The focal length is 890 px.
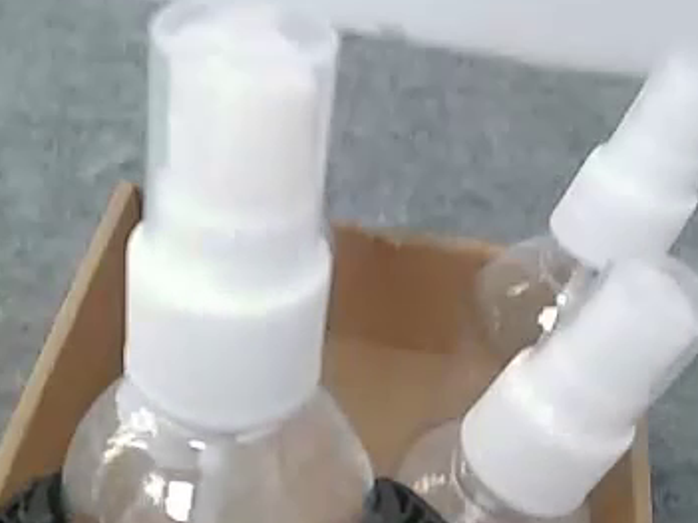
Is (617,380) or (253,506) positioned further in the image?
(617,380)

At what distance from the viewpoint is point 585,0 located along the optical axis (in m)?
0.41

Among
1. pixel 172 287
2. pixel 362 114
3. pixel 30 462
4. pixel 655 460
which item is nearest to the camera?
pixel 172 287

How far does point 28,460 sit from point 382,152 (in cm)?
21.9

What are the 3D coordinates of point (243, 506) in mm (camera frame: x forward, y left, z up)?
(112, 13, -31)

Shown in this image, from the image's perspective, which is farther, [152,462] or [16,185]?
[16,185]

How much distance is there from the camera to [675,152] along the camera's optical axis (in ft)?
0.59

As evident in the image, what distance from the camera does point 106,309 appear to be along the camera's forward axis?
9.83 inches

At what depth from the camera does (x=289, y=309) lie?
100mm

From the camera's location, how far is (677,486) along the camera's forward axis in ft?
0.94

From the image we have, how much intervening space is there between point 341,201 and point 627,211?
184 millimetres

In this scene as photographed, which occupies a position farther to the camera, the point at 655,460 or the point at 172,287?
the point at 655,460

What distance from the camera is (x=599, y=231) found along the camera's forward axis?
0.613 ft

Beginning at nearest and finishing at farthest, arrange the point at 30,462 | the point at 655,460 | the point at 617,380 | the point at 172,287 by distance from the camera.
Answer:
the point at 172,287 < the point at 617,380 < the point at 30,462 < the point at 655,460

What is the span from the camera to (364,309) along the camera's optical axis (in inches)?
11.44

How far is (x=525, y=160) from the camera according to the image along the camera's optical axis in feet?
1.28

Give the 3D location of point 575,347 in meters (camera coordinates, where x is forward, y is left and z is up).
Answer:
(0.148, -0.036, -0.014)

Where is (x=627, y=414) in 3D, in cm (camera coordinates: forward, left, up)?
(15.0, -4.5, -2.5)

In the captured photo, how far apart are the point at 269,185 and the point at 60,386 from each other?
0.15m

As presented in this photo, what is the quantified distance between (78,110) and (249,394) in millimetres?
280

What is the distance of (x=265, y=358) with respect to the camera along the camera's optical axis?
0.10 m

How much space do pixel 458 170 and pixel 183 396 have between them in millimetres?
288

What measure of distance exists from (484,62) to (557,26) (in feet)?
0.11
